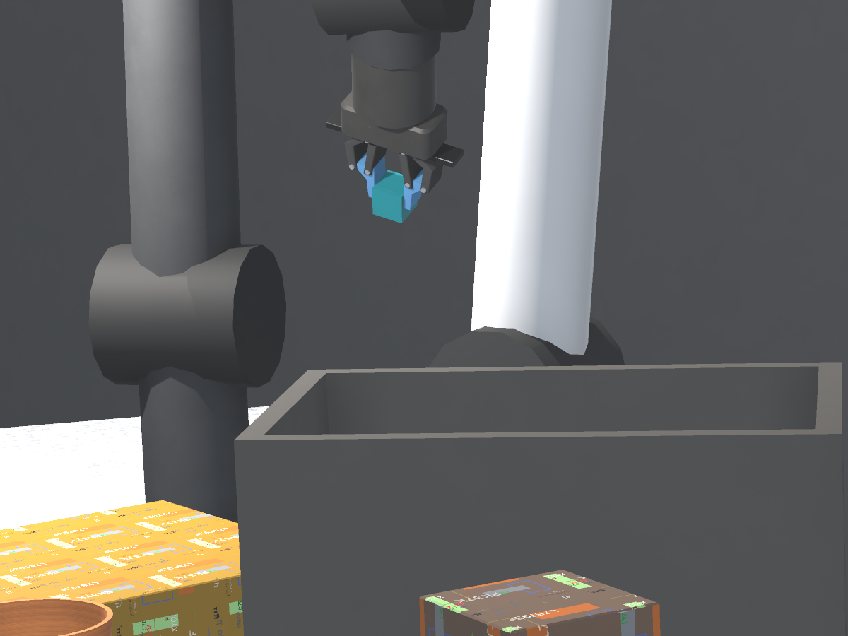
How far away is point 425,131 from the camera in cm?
231.8

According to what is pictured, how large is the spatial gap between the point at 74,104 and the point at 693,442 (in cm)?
407.6

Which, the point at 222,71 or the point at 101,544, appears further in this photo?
the point at 222,71

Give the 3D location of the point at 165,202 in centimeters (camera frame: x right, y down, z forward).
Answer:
(-17.9, -8.0, 194.6)

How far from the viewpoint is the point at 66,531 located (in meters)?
1.81

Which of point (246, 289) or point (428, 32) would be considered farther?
point (428, 32)

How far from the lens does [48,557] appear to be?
5.703ft

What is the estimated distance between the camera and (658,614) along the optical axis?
3.827 ft

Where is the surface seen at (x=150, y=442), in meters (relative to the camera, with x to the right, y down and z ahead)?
(-0.193, 0.088, 1.982)

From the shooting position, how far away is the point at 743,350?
179.60 inches

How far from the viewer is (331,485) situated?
55.02 inches

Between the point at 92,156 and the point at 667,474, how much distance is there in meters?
4.05

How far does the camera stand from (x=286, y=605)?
1.41 meters

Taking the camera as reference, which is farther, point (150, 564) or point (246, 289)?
point (246, 289)

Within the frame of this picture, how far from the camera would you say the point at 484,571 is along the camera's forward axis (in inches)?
54.85

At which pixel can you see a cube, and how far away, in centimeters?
(390, 197), 238.9 centimeters

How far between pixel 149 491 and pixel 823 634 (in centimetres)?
73.2

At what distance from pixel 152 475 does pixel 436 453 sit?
0.63 meters
